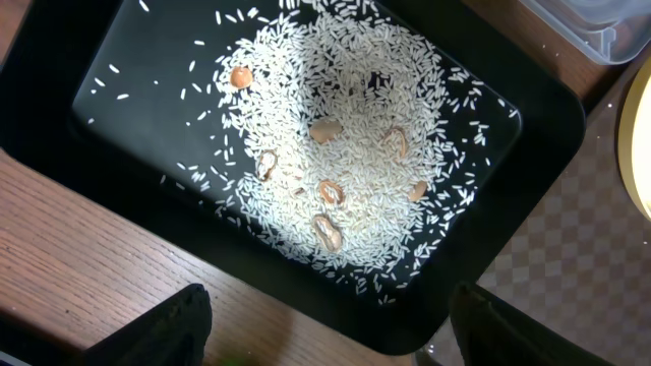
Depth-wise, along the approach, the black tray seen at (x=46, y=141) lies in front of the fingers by 101 mm.
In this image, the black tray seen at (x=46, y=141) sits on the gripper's left.
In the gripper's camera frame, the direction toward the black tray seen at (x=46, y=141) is up.
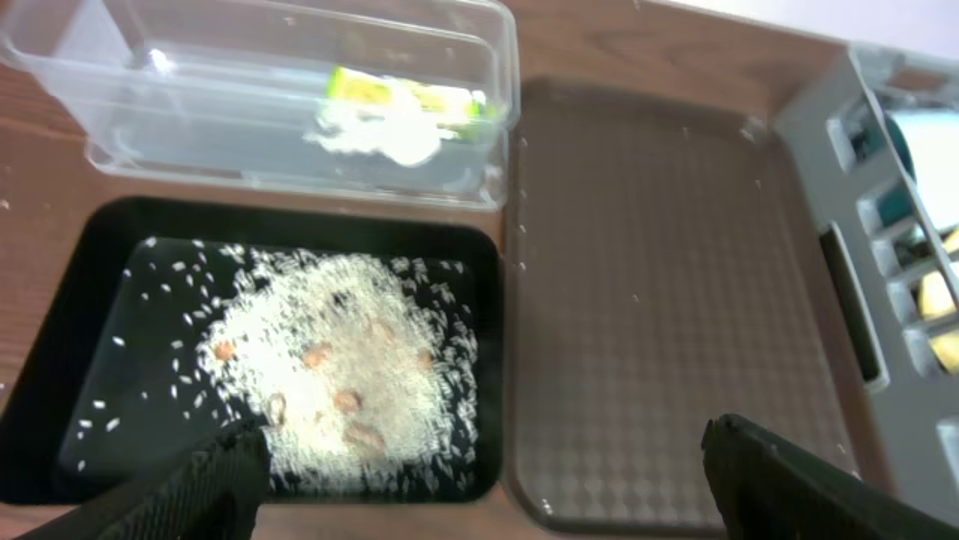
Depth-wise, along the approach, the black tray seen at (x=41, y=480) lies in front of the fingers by 118 mm.
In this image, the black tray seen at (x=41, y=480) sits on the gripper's left.
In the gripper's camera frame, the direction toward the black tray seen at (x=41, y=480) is down.
